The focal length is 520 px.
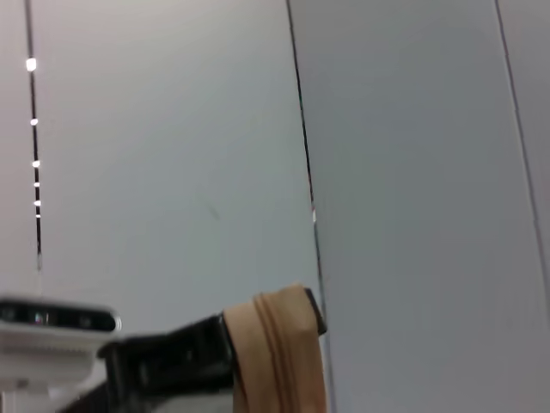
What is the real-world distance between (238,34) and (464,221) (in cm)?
52.1

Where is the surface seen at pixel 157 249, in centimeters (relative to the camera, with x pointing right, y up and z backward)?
(-18.6, -6.2, -78.7)

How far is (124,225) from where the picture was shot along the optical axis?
77.3cm

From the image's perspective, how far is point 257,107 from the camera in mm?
902

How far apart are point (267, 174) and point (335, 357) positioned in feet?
1.080

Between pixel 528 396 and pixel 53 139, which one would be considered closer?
pixel 528 396

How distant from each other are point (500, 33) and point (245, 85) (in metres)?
0.454

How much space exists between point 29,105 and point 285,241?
1.435 ft

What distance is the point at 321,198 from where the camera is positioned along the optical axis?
900 millimetres

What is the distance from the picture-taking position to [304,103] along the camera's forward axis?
93.3cm

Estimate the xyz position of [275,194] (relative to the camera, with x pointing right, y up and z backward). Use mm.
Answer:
(-9, 22, -882)

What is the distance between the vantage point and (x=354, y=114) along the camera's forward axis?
80.7 cm

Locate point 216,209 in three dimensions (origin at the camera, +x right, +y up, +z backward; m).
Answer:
(-0.104, -0.003, -0.836)

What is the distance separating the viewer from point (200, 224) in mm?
821

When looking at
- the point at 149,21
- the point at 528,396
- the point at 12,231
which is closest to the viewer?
the point at 528,396

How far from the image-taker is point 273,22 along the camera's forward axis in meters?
0.947

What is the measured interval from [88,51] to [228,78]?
0.730 ft

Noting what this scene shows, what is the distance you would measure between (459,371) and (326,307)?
11.37 inches

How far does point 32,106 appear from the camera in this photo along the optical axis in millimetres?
754

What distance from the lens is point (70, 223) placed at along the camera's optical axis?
743 mm

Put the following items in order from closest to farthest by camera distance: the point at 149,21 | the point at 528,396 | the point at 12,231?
the point at 528,396, the point at 12,231, the point at 149,21

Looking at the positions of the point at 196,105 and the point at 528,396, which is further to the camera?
the point at 196,105

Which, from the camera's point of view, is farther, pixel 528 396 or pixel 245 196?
pixel 245 196
